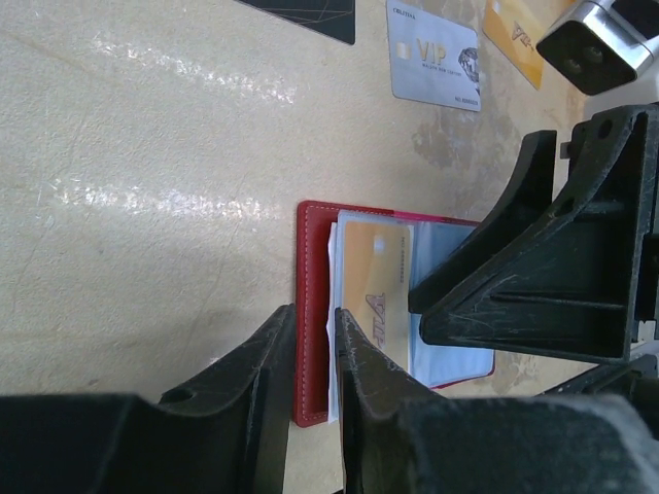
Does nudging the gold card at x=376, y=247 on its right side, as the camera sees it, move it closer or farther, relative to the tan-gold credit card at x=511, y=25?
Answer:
Farther
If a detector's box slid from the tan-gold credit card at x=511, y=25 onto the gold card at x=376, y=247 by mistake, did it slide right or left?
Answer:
Left
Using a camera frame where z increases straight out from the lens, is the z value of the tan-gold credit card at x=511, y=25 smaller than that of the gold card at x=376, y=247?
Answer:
No
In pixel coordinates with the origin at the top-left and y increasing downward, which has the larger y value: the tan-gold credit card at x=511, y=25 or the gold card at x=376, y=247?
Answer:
The gold card
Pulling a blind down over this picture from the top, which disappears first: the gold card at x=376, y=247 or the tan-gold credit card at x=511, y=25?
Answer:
The tan-gold credit card
